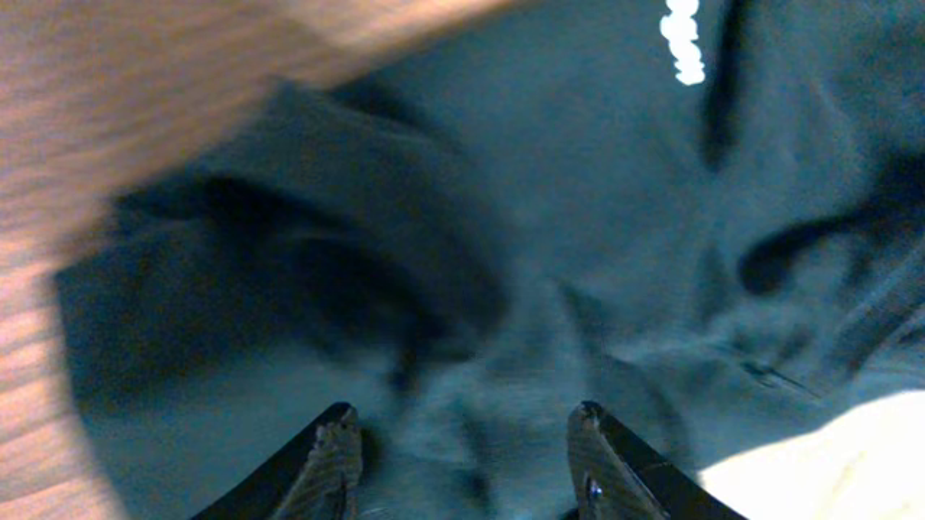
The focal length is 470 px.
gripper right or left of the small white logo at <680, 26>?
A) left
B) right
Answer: A)
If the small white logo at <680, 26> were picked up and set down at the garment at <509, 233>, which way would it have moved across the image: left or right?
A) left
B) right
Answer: A)
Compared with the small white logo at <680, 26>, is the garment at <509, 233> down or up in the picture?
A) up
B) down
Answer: B)
